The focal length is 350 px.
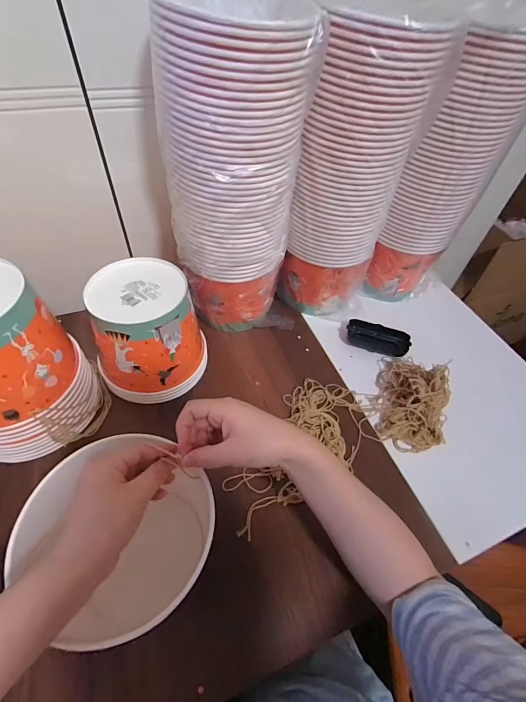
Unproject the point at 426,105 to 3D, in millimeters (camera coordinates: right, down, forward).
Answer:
(199, -297, 404)

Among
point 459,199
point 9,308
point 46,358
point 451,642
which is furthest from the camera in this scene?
point 459,199

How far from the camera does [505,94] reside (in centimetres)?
40.5

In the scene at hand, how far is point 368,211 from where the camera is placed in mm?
484

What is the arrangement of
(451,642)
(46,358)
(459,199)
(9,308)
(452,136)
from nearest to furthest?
(451,642) < (9,308) < (46,358) < (452,136) < (459,199)

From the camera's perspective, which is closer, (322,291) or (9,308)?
(9,308)

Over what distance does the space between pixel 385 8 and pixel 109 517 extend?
601 mm

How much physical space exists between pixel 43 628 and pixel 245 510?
23.9 centimetres

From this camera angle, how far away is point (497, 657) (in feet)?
0.86

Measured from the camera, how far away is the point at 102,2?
0.37m

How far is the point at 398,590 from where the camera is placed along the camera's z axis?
340mm

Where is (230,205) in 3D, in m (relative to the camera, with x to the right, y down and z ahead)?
(-0.039, -0.178, 0.418)

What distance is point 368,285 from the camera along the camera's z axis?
0.70 metres

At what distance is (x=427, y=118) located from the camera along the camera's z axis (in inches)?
16.52

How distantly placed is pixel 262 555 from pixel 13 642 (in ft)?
0.83

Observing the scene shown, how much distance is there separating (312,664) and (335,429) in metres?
0.31

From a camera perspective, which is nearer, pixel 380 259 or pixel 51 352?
pixel 51 352

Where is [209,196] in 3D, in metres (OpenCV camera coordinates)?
(-0.064, -0.185, 0.410)

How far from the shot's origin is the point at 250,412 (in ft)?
1.08

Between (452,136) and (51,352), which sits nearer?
(51,352)

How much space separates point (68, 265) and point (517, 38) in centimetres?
72.2

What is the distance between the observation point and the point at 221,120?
34.1 centimetres

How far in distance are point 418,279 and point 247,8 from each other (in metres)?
0.50
